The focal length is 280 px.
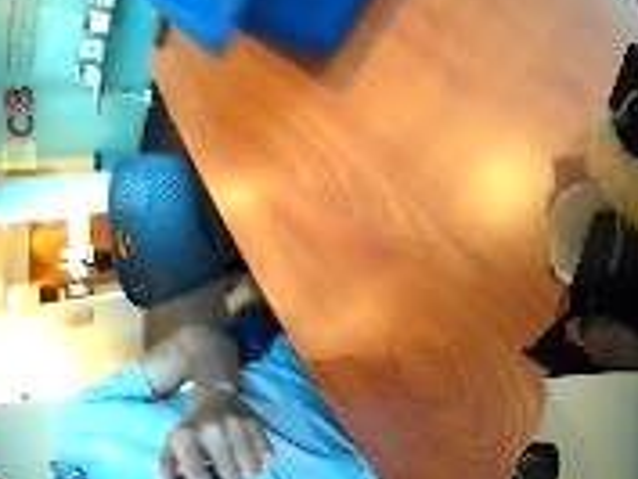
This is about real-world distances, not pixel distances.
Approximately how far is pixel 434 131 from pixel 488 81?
3.9cm

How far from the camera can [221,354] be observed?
38.7 centimetres

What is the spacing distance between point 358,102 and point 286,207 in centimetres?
10.4

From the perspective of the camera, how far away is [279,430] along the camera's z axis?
0.328m

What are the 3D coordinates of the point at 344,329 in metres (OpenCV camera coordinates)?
(0.020, 0.068, 0.202)

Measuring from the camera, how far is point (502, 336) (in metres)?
0.125

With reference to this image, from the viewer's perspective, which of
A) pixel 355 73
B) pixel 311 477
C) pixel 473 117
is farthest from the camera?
pixel 311 477

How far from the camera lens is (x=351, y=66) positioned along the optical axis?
166 mm

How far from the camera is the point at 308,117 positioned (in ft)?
0.654

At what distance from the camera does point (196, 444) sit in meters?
0.197

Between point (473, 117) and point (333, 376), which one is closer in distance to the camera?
point (473, 117)

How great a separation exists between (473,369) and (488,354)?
0.013 metres

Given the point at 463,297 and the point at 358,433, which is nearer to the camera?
the point at 463,297

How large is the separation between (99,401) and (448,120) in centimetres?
54.8

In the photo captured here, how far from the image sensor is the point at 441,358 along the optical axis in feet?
0.496

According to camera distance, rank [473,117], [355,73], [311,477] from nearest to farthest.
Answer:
[473,117] → [355,73] → [311,477]

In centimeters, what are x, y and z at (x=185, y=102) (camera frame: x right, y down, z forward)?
(-19.8, -20.6, 35.3)

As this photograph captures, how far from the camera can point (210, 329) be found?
1.449ft

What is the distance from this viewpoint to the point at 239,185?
27.4cm

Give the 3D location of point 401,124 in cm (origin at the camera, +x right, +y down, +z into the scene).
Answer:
(4.9, -6.6, 14.9)

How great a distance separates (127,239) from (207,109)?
0.425 metres

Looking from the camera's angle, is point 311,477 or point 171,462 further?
point 311,477

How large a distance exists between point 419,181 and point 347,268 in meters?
0.078
